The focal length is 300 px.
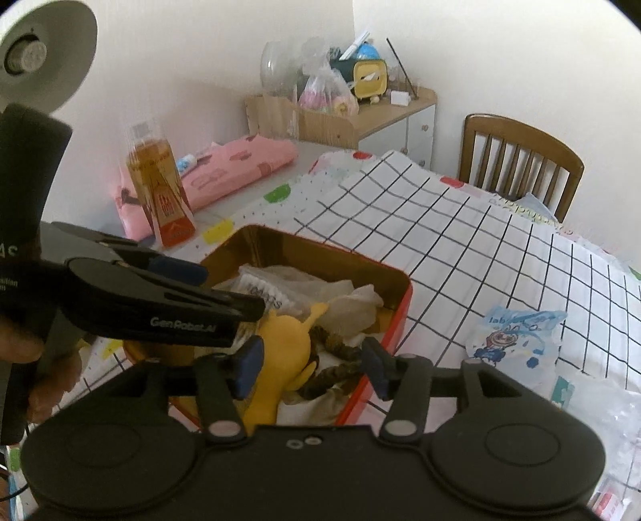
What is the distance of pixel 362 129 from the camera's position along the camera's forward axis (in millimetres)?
610

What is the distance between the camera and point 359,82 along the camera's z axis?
74.7 cm

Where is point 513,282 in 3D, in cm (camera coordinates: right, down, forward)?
(23.1, 1.1, 29.2)

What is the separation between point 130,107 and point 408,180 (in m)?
0.589

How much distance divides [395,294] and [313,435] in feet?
0.663

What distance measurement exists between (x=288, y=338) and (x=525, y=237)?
1.172 ft

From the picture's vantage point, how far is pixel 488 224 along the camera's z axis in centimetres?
36.8

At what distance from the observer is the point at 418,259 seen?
33.3cm

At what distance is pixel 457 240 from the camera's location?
35.1 centimetres

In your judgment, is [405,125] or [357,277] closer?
[357,277]

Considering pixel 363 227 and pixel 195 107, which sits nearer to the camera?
pixel 363 227

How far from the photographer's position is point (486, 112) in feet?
2.652

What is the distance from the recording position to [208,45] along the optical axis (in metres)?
0.534

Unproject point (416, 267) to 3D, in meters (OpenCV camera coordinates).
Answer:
(0.114, -0.007, 0.325)

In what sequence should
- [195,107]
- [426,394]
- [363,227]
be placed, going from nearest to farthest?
[426,394], [363,227], [195,107]

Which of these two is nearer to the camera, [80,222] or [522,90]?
[80,222]

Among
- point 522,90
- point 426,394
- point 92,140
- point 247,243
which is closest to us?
point 426,394

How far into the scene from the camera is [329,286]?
25.9cm

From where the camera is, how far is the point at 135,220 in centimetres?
41.6

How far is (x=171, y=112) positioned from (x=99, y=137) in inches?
7.20

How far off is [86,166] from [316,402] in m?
0.636

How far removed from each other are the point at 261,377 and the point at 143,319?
106 millimetres

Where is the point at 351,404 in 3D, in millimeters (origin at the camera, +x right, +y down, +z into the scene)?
(22, 77, 163)
